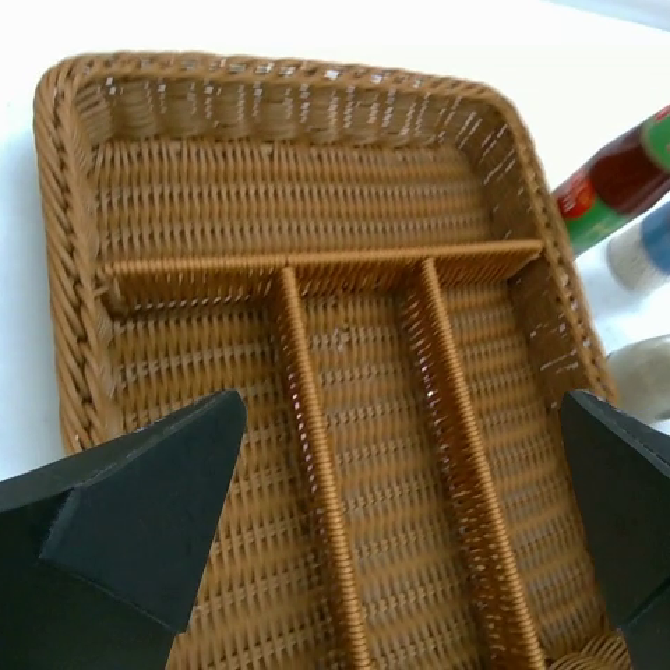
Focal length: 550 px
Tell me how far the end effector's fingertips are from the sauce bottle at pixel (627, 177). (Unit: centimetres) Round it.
Estimated at 27 cm.
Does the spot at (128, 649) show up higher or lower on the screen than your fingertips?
In the frame, the spot at (128, 649) appears lower than the fingertips.
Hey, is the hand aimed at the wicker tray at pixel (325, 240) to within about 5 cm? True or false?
False
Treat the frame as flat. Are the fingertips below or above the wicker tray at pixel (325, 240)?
The fingertips appear below the wicker tray at pixel (325, 240) in the frame.
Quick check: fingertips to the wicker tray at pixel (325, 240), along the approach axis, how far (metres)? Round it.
It's 0.20 m.
